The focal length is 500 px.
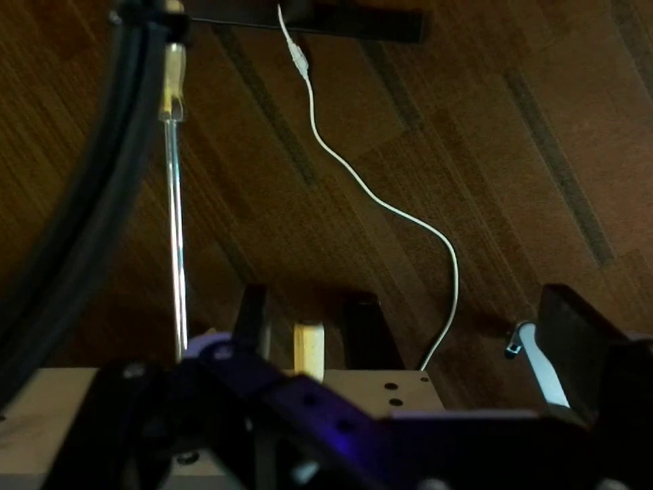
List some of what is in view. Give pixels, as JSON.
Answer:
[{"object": "white cable", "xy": [371, 194]}]

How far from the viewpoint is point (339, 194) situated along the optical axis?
1413 millimetres

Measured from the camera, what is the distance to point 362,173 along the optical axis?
140.7 cm

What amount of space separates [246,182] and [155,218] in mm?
279

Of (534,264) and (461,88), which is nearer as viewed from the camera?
(461,88)

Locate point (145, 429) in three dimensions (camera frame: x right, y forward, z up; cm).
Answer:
(-3.4, 9.2, -3.4)

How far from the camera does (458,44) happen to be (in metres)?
1.352

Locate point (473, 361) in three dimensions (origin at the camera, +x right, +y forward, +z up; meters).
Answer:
(0.442, 1.521, -0.352)

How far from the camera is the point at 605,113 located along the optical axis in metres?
1.400

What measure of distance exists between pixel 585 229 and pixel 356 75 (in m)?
0.785

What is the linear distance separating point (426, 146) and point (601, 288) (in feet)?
2.191

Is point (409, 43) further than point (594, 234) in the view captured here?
No

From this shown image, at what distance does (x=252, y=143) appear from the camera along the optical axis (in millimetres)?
1378

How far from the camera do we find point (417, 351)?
1.510 metres

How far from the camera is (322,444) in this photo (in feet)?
0.264

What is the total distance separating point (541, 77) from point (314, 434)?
1500 mm

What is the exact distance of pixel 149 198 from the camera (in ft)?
4.554

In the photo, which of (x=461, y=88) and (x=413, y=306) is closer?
(x=461, y=88)
